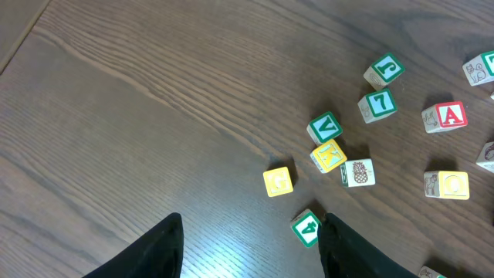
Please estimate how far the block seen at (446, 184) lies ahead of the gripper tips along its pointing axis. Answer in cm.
15.4 cm

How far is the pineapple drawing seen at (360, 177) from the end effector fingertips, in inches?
9.1 in

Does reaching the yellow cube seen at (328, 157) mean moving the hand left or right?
right

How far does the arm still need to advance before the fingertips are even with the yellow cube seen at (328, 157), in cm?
18.5 cm

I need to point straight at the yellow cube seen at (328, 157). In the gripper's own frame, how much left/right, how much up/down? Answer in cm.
right by 9.4 cm, down by 7.6 cm

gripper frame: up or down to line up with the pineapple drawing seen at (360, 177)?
down

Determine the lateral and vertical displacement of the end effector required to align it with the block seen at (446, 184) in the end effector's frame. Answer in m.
right by 0.219 m, down by 0.093 m

